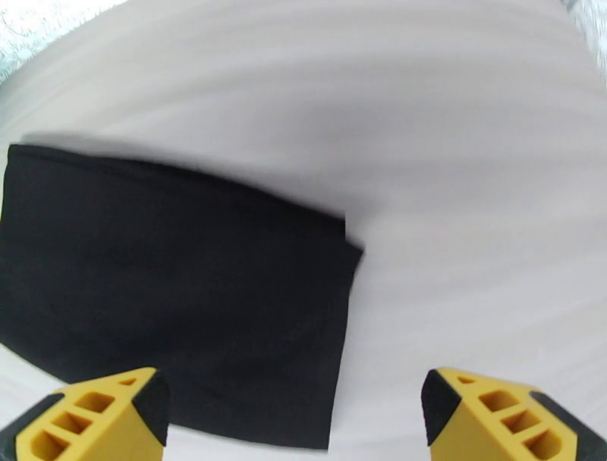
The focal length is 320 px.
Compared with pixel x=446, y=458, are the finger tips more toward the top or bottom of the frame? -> top
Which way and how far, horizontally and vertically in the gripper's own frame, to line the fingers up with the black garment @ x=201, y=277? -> 7.1 cm to the left / 4.1 cm down
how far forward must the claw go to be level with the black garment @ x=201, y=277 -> 12.0 cm
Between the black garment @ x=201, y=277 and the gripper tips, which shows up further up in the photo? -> the black garment @ x=201, y=277
